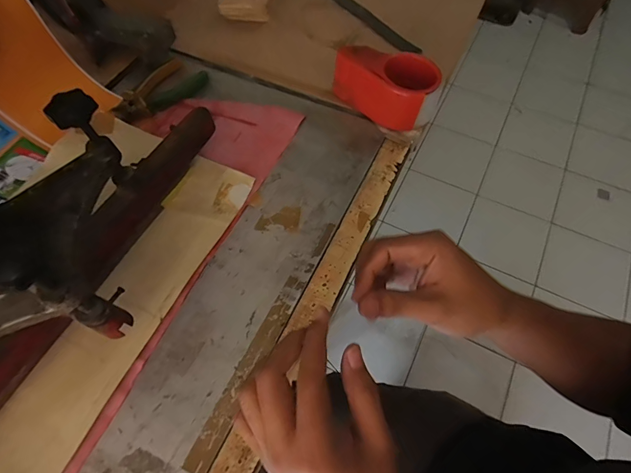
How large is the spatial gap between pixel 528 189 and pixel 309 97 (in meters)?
1.395

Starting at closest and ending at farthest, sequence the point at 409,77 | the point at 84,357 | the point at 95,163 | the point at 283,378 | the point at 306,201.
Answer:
the point at 283,378, the point at 95,163, the point at 84,357, the point at 306,201, the point at 409,77

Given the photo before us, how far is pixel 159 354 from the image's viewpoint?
35.6 cm

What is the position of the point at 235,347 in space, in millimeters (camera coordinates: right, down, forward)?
(-80, 110, 359)

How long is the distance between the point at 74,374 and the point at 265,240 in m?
0.224

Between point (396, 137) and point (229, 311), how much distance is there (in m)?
0.309

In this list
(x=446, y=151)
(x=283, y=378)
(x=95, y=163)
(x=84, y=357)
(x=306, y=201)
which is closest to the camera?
(x=283, y=378)

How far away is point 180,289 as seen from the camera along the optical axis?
1.261 ft

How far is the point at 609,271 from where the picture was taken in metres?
1.418

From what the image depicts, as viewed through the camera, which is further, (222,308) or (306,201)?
(306,201)

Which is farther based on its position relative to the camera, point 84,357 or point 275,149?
point 275,149

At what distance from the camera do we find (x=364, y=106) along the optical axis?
486 mm

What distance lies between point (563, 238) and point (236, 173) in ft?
4.983

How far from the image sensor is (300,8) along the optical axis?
62.3 centimetres

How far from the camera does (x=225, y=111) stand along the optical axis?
0.520 m

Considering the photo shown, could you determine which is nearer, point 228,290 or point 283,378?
point 283,378

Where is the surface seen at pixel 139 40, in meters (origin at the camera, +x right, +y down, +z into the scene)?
(-0.258, -0.288, 0.536)

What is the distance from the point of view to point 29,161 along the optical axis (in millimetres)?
477

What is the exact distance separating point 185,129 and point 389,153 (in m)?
0.255

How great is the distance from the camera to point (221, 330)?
14.44 inches

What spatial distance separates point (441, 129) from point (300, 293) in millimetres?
1467

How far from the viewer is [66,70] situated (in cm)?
49.6

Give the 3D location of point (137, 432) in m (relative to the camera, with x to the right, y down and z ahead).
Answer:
(-0.161, 0.176, 0.326)
